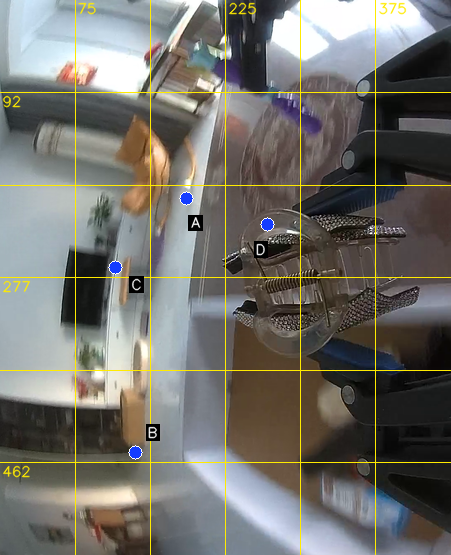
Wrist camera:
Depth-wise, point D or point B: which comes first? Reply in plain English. I'd say point D.
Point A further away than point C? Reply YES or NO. NO
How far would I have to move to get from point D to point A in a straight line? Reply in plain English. I get 7.1 feet.
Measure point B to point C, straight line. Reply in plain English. Roughly 7.7 feet.
